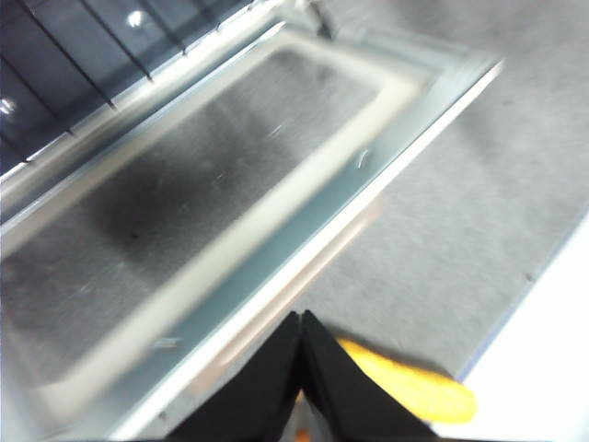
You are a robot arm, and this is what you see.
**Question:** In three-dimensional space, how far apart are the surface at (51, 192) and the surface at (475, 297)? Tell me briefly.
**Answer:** approx 0.341 metres

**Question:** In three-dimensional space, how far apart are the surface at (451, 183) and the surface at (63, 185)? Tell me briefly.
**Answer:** approx 0.311 metres

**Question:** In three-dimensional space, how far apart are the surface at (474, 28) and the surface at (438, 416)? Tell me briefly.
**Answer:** approx 0.355 metres

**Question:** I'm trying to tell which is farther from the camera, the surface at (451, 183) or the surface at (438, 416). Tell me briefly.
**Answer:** The surface at (451, 183), by depth.

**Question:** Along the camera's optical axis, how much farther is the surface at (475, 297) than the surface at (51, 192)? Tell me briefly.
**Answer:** Around 0.074 metres deeper.

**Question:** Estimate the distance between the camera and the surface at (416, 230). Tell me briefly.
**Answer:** 0.359 metres.

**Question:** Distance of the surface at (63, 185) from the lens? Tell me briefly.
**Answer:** The surface at (63, 185) sits about 0.292 metres away.

